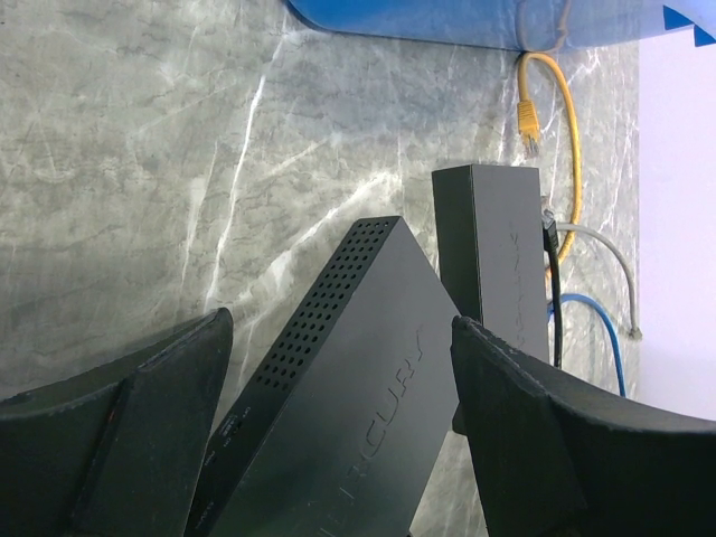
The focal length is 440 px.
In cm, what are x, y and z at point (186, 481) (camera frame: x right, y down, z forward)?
(-4.4, 5.5, 11.3)

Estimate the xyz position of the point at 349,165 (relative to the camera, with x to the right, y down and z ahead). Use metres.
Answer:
(-0.003, -0.049, 0.200)

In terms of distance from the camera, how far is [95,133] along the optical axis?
12.3 cm

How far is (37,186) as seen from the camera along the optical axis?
113mm

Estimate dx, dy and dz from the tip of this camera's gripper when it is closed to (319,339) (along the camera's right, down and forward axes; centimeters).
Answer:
(-0.7, 0.6, 0.6)

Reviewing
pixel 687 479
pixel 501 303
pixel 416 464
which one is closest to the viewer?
pixel 687 479

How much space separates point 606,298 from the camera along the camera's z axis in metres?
0.540

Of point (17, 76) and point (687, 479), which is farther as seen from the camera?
point (17, 76)

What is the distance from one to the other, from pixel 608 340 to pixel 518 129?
34.3 centimetres

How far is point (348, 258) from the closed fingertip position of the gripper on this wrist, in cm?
4.3

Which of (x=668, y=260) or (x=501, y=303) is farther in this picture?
(x=668, y=260)

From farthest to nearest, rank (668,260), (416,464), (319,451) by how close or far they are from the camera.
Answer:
(668,260) → (416,464) → (319,451)

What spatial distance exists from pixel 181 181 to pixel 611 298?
1.873ft

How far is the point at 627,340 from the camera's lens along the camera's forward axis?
62.7cm

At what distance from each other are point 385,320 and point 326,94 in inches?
3.95

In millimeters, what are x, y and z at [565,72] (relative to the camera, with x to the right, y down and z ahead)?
(204, -195, 423)

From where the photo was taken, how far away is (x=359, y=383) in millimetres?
167

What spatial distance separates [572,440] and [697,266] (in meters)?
0.763

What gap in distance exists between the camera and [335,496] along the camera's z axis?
158 millimetres

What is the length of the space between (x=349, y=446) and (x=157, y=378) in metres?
0.089

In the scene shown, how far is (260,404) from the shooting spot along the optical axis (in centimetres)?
14.8

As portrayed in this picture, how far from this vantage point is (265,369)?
0.162 m

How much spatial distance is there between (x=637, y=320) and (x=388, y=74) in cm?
63.1

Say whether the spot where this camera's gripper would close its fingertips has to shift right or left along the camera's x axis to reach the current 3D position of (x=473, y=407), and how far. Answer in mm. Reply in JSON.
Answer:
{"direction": "right", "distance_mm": 38}

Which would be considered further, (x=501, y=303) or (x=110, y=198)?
(x=501, y=303)

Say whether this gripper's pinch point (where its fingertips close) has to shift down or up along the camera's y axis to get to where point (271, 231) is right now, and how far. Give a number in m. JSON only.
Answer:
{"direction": "up", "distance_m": 0.033}

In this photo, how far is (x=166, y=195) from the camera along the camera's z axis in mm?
138
